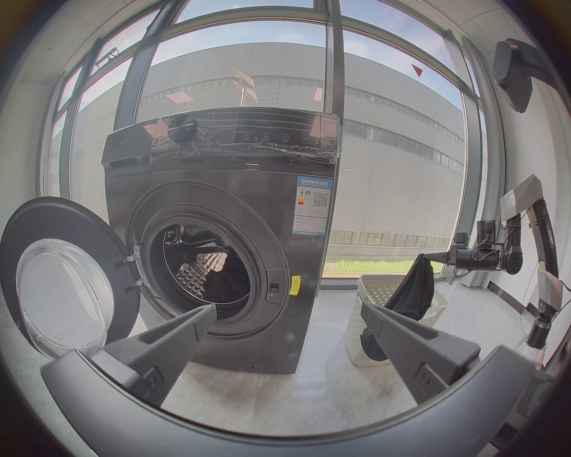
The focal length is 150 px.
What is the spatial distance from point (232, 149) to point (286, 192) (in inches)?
4.85

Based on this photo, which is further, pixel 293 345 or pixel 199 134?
pixel 293 345

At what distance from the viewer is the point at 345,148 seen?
0.808m

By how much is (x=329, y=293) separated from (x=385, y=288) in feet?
1.521

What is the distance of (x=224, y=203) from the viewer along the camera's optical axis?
285 mm

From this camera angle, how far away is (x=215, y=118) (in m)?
0.236

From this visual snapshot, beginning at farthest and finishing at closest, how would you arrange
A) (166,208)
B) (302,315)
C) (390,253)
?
(390,253), (302,315), (166,208)

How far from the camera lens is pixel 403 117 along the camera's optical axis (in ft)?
2.372

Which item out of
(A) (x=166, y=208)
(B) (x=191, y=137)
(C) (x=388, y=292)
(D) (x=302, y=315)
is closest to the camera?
(B) (x=191, y=137)

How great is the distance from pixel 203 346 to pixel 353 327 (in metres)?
0.604

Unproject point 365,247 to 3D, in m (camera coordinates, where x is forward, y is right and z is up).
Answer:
(1.014, 0.564, -0.140)

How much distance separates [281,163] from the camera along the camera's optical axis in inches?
10.24

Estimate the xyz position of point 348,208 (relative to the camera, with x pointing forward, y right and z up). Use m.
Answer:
(0.918, 0.398, 0.123)

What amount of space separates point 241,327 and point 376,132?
115.8 centimetres

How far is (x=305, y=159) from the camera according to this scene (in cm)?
25.8

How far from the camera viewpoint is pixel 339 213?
0.928 metres

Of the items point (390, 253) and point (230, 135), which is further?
point (390, 253)

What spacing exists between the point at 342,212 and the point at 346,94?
2.358ft

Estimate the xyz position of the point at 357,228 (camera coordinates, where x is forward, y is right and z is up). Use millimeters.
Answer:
(960, 476, -1)

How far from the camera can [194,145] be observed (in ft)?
0.788

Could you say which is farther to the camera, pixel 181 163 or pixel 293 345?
pixel 293 345

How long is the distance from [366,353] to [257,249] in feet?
1.820

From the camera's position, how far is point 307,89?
29.07 inches
